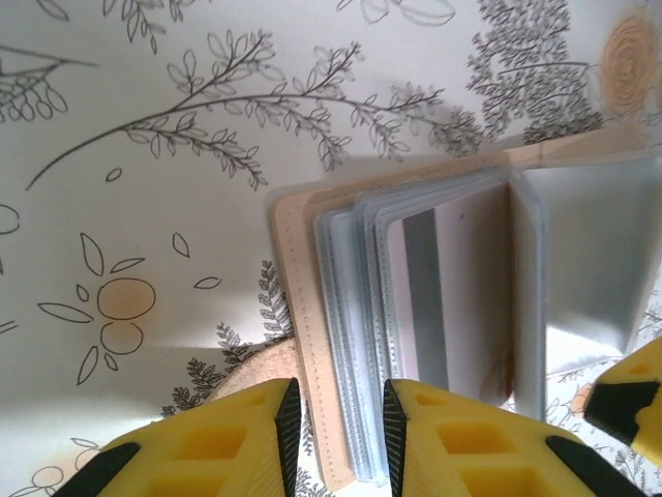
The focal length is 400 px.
**how far away is the spot at pixel (x=292, y=117) from the camera in this shot
[mm] Digits only.**
108

**how far away is the spot at pixel (x=27, y=425) from the camera in this shot
[mm] Digits only.**
94

**how far away is the spot at pixel (x=127, y=154) from the camera in this shot
[mm] Digits only.**
92

**how far away is the spot at pixel (x=293, y=405) from the camera in this shot
[mm] Digits only.**
85

